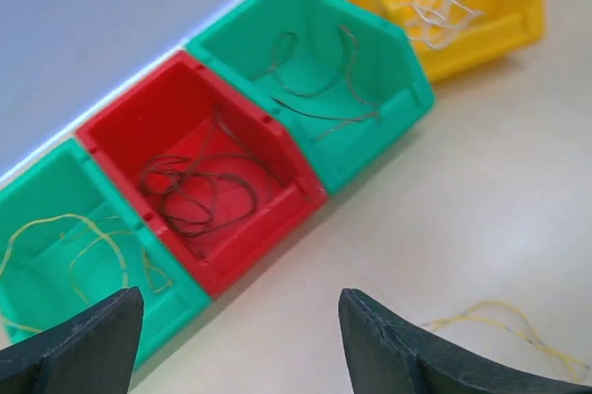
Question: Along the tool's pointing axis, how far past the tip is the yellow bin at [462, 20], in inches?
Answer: roughly 13.5 inches

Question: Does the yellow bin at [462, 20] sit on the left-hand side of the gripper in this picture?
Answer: no

